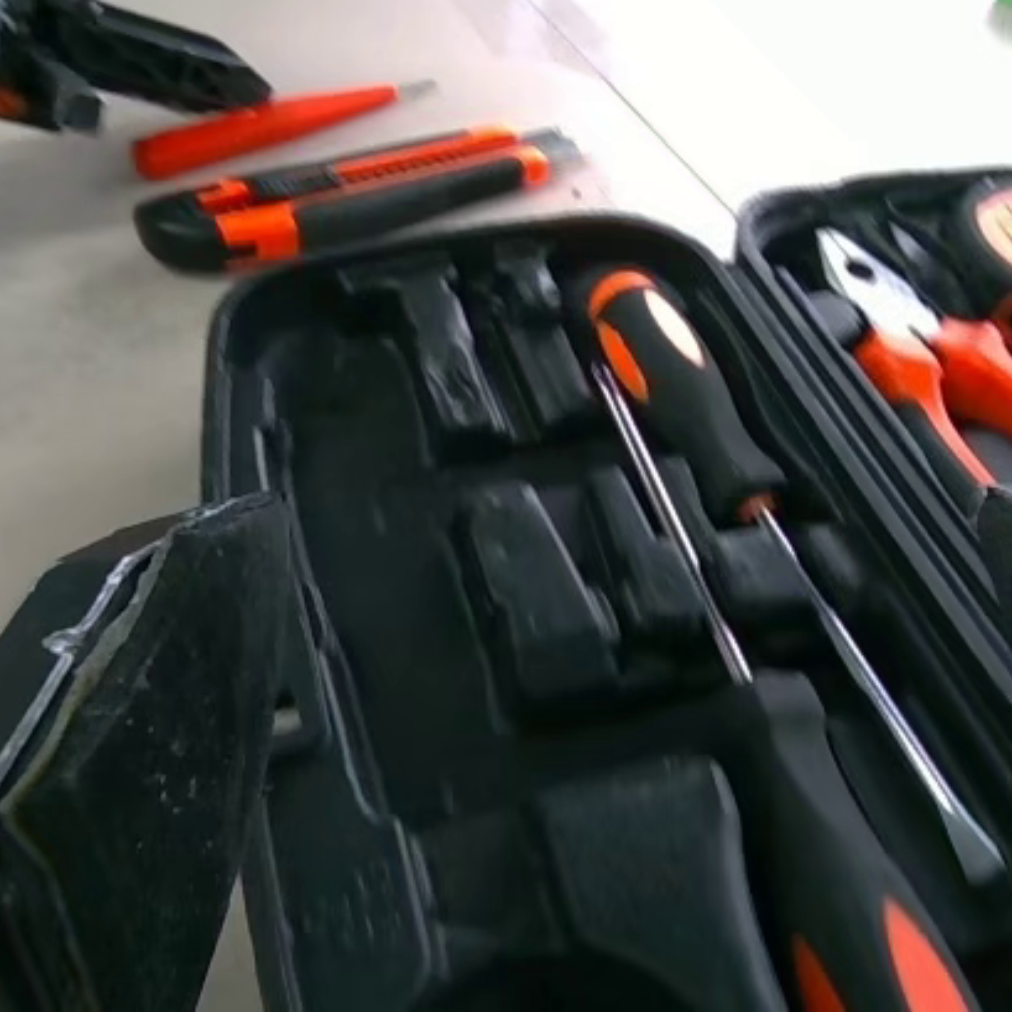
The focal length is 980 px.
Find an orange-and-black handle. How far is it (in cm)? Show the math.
Location: (661, 362)
Endpoints: (641, 414), (717, 367)
Span in pixels = sqrt((717 - 641)**2 + (414 - 367)**2) = 89 px
True span ~ 2.3 cm
Depth = focal length * true span / span in pixels = 980 * 2.3 / 89 = 25.3 cm
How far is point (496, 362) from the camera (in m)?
0.26
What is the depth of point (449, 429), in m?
0.24
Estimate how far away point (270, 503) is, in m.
0.10
